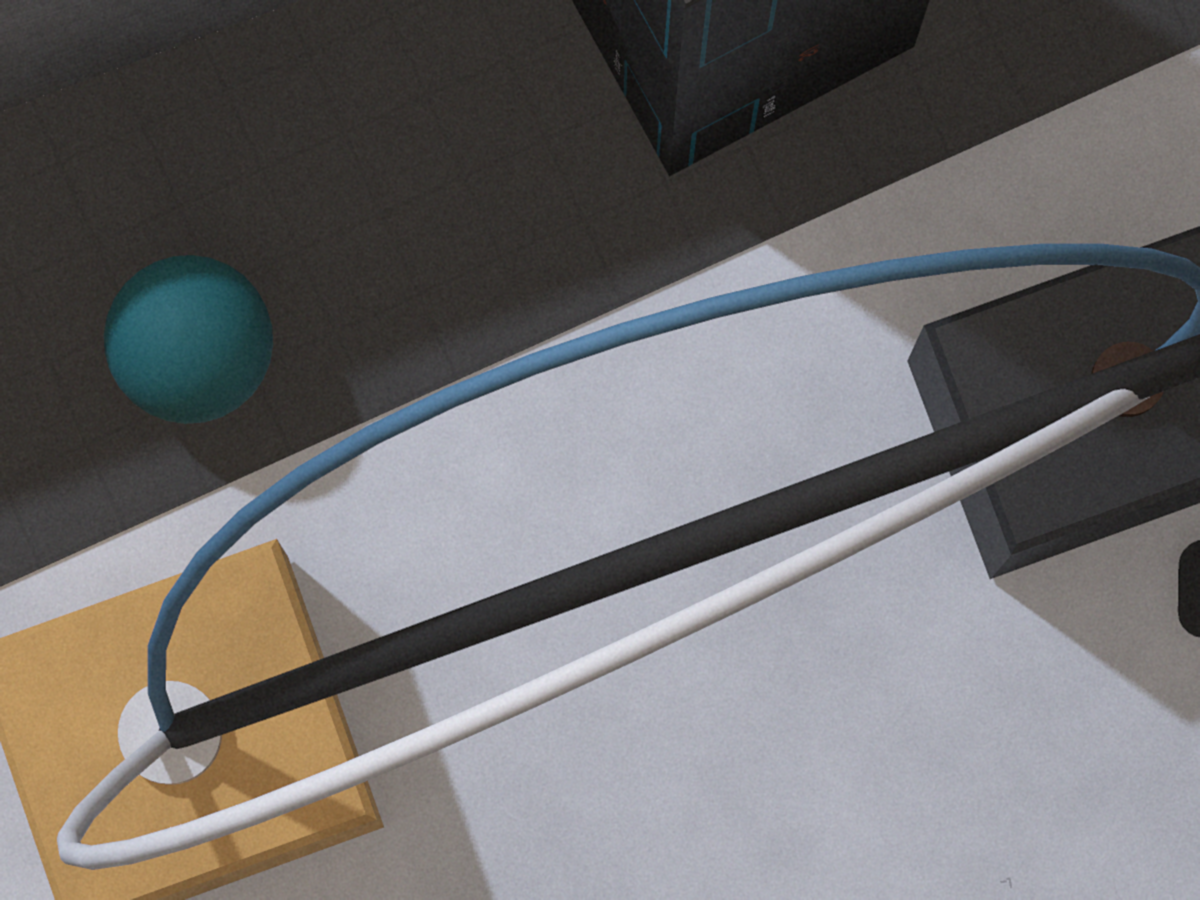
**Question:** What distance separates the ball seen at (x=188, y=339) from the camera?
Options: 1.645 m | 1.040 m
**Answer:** 1.040 m

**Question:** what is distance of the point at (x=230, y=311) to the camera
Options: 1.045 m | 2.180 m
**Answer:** 1.045 m

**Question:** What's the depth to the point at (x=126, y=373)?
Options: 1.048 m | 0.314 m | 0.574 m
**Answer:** 1.048 m

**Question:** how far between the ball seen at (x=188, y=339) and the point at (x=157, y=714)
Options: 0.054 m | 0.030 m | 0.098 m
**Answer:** 0.098 m

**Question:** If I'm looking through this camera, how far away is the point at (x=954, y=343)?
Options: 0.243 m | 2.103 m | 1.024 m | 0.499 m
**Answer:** 1.024 m

